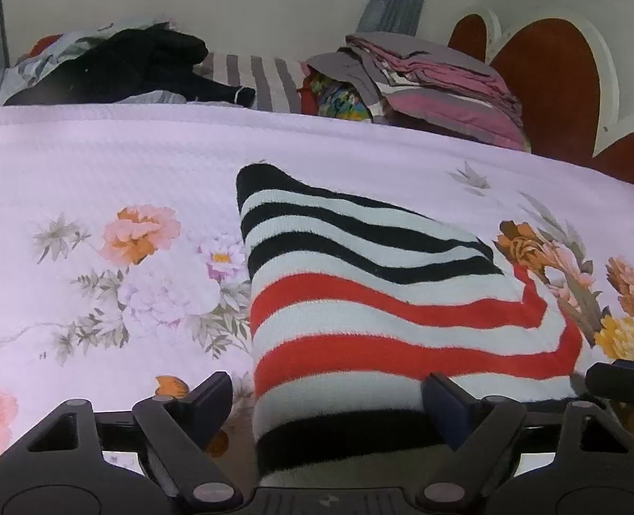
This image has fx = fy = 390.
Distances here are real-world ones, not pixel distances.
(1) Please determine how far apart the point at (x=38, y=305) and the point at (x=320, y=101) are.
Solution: 44.4 inches
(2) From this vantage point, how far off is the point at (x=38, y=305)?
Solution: 7.8 inches
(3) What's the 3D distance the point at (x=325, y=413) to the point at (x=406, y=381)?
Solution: 1.5 inches
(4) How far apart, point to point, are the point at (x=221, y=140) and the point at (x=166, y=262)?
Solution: 6.7 inches
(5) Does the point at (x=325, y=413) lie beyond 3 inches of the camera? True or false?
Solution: true
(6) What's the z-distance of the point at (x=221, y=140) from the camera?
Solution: 14.6 inches
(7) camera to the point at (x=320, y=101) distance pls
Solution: 46.5 inches
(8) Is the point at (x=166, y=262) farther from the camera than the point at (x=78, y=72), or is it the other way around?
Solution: the point at (x=78, y=72)
